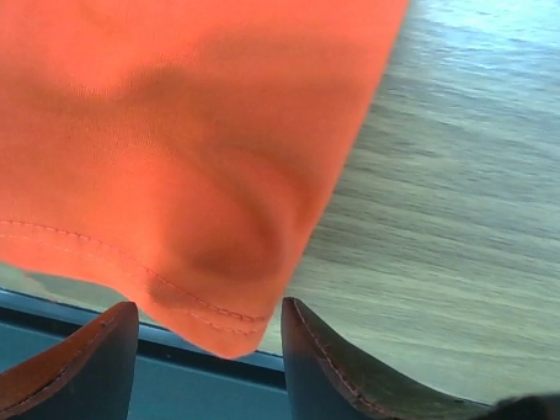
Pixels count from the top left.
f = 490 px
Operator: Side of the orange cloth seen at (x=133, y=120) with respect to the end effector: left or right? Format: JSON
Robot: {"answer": "left"}
